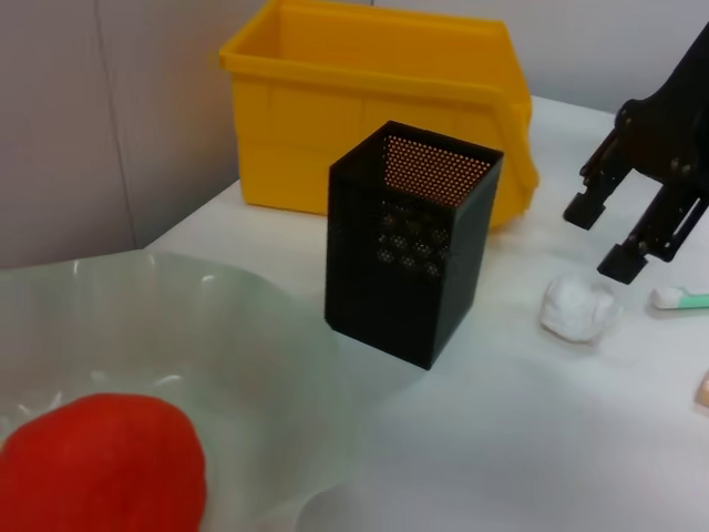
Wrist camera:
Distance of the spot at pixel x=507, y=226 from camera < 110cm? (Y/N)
Y.

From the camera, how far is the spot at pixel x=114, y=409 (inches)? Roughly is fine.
About 10in.

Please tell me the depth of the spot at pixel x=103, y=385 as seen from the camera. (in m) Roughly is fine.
About 0.36m.

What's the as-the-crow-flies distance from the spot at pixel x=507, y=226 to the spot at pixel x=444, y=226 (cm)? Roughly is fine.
About 20cm.

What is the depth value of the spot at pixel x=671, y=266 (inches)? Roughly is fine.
About 19in.

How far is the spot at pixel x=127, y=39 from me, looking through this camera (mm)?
About 439mm.

